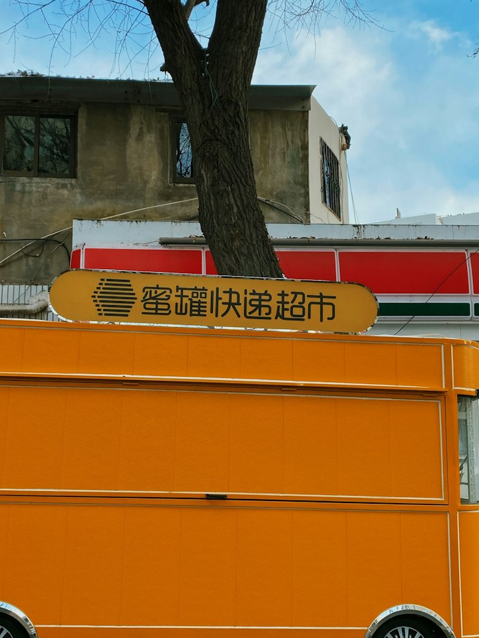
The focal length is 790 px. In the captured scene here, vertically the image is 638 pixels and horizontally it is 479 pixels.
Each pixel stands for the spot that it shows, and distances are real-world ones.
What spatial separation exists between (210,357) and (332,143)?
27.9 feet

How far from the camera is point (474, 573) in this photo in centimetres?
614

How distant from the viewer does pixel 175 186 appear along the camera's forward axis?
462 inches

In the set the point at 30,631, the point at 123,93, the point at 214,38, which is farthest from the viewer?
the point at 123,93

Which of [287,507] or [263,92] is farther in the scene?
[263,92]

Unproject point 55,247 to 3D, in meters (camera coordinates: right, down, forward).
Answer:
(-2.69, -1.04, 11.37)

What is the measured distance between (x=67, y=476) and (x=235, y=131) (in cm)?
383

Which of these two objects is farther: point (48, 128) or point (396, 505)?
point (48, 128)

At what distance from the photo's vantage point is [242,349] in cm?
606

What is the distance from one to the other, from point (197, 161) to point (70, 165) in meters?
4.51

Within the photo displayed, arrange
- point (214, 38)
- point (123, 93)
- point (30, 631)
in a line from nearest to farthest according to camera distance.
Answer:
point (30, 631)
point (214, 38)
point (123, 93)

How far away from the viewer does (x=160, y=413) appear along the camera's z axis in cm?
591

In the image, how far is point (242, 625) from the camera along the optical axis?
19.1ft

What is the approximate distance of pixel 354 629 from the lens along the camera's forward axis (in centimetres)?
593

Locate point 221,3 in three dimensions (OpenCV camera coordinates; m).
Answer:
(-0.18, -3.25, 8.00)

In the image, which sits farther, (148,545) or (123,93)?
(123,93)

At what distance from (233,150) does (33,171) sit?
16.2 ft

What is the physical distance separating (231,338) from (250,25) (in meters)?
3.62

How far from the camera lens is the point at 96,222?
10946 mm

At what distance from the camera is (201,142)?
7.79 m

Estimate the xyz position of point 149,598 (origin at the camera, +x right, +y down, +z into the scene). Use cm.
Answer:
(-66, 203, 573)

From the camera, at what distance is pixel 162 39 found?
802 cm

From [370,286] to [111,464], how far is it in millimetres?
6120
